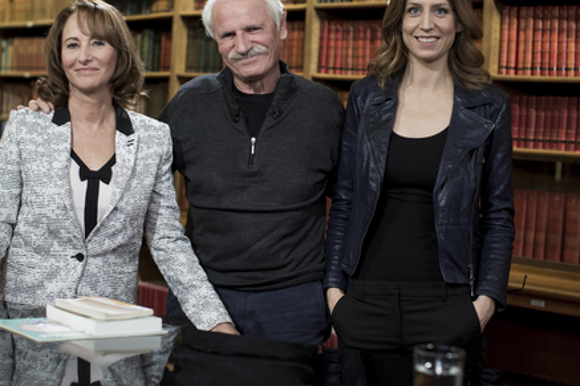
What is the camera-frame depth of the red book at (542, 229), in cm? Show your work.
Opposite edges: (543, 191), (539, 259)
Actual span across the view ~ 28.3 cm
Apparent span = sqrt((543 - 539)**2 + (259 - 191)**2) = 68 px
Focal length ~ 750 px
Distance = focal length * actual span / apparent span = 750 * 28.3 / 68 = 312.1 cm
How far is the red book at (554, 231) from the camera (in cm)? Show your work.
Opposite edges: (558, 193), (552, 260)
Actual span across the view ~ 28.0 cm
Apparent span = sqrt((558 - 552)**2 + (260 - 193)**2) = 67 px
Distance = focal length * actual span / apparent span = 750 * 28.0 / 67 = 313.4 cm
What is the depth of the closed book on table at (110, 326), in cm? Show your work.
Opposite edges: (46, 316), (161, 329)
Actual span across the view ~ 21.7 cm
Apparent span = sqrt((161 - 46)**2 + (329 - 316)**2) = 116 px
Distance = focal length * actual span / apparent span = 750 * 21.7 / 116 = 140.3 cm
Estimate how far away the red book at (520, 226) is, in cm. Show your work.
Opposite edges: (520, 189), (519, 256)
Actual span across the view ~ 28.4 cm
Apparent span = sqrt((520 - 519)**2 + (256 - 189)**2) = 67 px
Distance = focal length * actual span / apparent span = 750 * 28.4 / 67 = 317.9 cm
